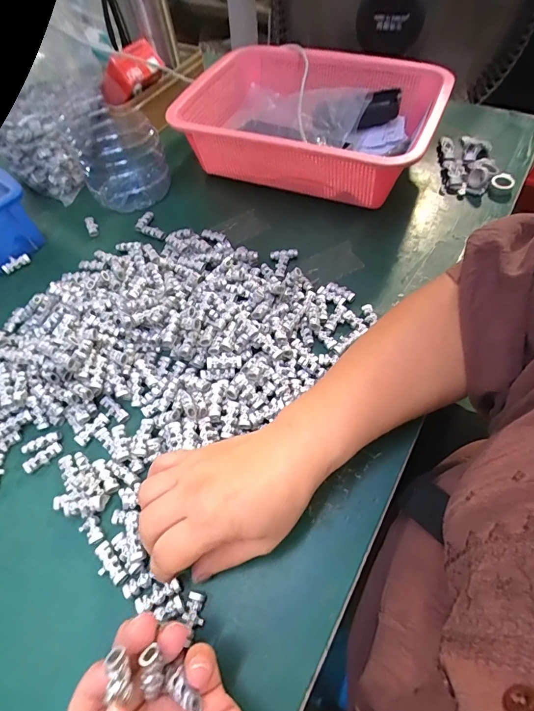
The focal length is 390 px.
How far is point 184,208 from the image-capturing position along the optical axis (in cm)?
48.7

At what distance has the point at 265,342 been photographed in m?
0.345

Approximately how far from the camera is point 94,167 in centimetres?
46.0

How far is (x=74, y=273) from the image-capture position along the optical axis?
43.0 centimetres

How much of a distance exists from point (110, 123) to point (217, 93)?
0.144 meters

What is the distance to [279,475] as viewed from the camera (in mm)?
240

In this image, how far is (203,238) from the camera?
0.452m

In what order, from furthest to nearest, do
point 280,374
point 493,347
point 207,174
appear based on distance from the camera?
point 207,174
point 280,374
point 493,347

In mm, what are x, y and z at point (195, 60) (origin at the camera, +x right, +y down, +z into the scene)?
(-106, -436, 578)

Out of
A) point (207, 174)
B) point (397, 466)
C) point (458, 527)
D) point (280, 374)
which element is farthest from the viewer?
point (207, 174)

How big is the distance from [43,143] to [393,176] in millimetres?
420

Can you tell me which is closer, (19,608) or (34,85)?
(19,608)

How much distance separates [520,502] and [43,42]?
776 mm

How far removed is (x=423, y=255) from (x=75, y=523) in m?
0.409

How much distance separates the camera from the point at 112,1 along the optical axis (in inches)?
20.17

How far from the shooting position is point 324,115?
47.9 cm

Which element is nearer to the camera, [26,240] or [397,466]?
[397,466]

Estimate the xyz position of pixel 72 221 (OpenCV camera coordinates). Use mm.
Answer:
(-243, -168, 491)

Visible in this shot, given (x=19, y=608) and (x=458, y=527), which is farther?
(x=19, y=608)

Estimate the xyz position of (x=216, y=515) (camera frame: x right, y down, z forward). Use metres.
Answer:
(-0.028, 0.090, 0.220)

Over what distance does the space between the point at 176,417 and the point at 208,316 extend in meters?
0.104

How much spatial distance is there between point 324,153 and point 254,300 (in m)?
0.169

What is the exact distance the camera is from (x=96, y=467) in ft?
1.013
